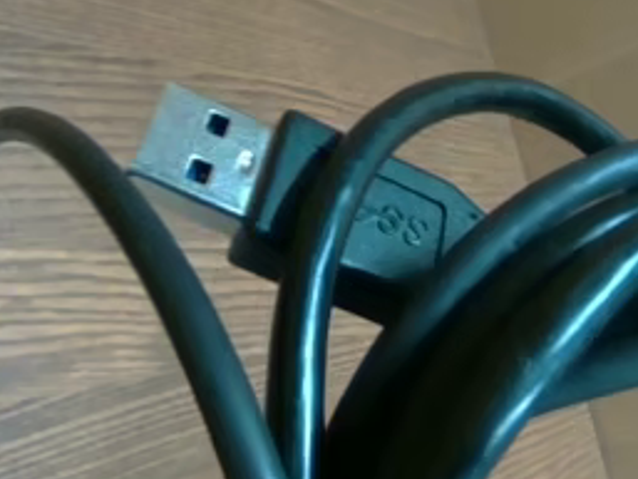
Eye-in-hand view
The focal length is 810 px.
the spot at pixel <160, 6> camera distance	51.8 centimetres
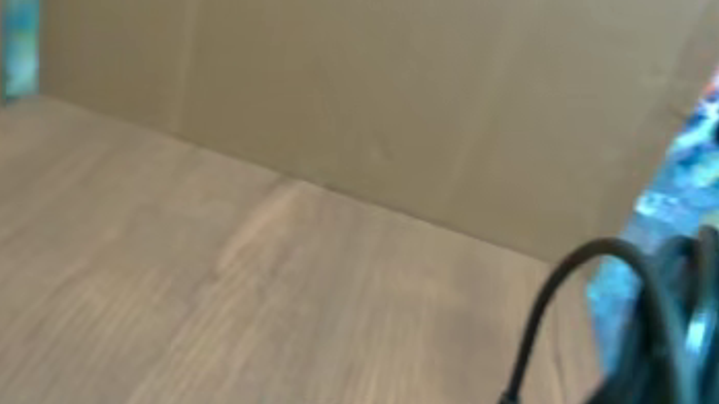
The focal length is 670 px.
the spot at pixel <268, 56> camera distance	83.8 centimetres
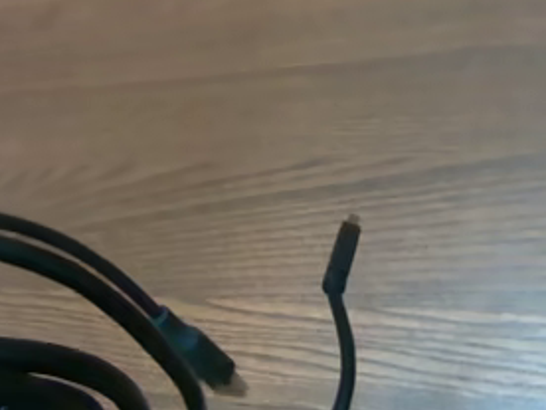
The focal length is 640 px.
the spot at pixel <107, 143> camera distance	61.1 centimetres
